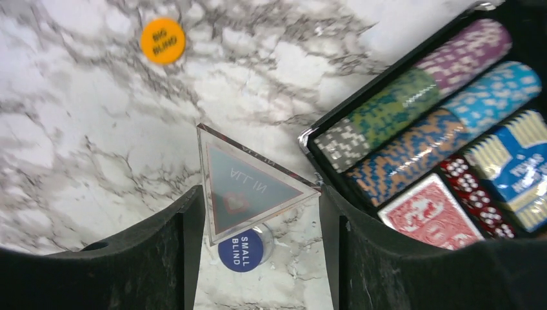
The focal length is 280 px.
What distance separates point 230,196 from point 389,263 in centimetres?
10.0

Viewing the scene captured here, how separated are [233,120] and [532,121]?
275mm

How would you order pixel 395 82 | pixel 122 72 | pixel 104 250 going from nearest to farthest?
pixel 104 250
pixel 395 82
pixel 122 72

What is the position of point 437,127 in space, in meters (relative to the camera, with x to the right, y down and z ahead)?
(0.138, -0.024, 0.235)

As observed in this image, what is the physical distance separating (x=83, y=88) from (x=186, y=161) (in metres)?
0.142

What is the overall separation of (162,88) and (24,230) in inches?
9.17

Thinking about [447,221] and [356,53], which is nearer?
[447,221]

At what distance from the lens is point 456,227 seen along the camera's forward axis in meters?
0.256

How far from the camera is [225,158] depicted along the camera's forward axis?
141 mm

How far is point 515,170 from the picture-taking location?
24.7 centimetres

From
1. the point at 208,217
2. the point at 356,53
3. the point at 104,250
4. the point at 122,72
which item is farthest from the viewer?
the point at 122,72

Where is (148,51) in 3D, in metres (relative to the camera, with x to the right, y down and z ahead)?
(-0.135, -0.112, 0.297)

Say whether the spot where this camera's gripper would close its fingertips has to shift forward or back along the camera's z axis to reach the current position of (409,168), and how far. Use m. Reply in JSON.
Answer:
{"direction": "forward", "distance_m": 0.087}

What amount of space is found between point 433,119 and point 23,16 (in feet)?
1.450

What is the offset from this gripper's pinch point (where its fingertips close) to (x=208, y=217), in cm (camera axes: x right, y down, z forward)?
(-3.1, 1.4, 0.4)

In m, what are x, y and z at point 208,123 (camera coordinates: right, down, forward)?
(-0.071, -0.036, 0.297)

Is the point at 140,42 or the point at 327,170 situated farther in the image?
the point at 140,42

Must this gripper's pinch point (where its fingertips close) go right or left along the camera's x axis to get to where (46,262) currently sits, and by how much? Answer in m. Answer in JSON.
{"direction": "left", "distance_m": 0.031}

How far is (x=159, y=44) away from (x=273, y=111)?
142mm

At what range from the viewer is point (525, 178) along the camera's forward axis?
0.246 m

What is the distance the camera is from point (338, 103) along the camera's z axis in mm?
285

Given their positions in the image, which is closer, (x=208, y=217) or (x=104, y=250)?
(x=104, y=250)

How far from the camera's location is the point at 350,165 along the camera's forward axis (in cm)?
24.8

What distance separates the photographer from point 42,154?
12.43 inches

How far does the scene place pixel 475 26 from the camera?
0.763ft

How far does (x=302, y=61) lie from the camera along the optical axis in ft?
0.940

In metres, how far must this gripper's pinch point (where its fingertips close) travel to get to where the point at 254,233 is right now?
0.153
